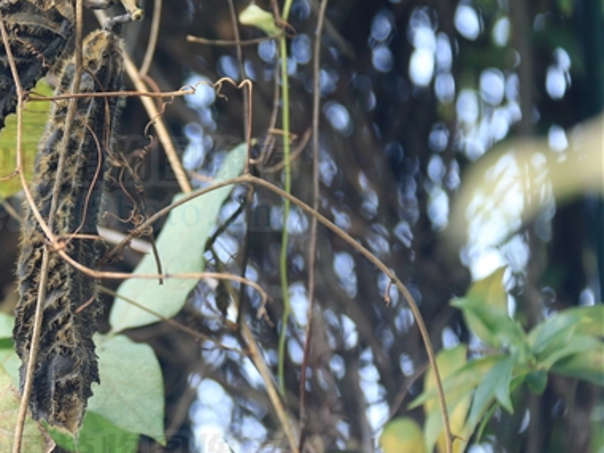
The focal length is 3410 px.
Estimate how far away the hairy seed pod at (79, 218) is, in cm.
95.7
